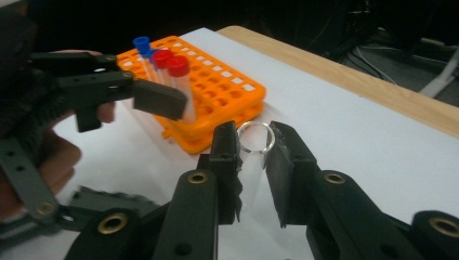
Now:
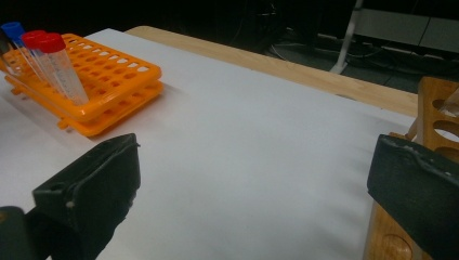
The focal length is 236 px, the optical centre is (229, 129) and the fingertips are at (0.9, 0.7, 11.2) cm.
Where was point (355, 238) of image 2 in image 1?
out of view
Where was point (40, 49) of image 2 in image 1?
[168, 71]
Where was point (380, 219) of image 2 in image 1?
out of view
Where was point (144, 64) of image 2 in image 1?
[250, 82]
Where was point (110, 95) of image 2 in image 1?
[218, 116]
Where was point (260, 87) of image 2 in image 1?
[371, 121]
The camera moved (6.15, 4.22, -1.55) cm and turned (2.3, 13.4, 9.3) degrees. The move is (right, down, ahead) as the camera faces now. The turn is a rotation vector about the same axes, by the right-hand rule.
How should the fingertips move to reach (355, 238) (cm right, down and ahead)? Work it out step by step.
In image 1: out of view, so can't triangulate
Depth by eye ≈ 19.1 cm
Right of the camera = (x − centre x) × depth ÷ focal length = (355 − 229) × 19.1 ÷ 236 = 10.2 cm
Down from the camera = (y − centre y) × depth ÷ focal length = (238 − 129) × 19.1 ÷ 236 = 8.8 cm
From the fingertips = (right, down, depth) − fingertips = (10.2, 8.8, 19.1) − (0.9, 0.7, 11.2) = (9.3, 8.1, 7.9) cm
Would closing now pinch that exact spot? no
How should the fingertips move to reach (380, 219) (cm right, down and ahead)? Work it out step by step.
In image 1: out of view, so can't triangulate
Depth by eye ≈ 18.7 cm
Right of the camera ≈ 12.1 cm
Down from the camera ≈ 7.2 cm
From the fingertips = (right, down, depth) − fingertips = (12.1, 7.2, 18.7) − (0.9, 0.7, 11.2) = (11.2, 6.5, 7.5) cm
Would closing now pinch that exact spot? no
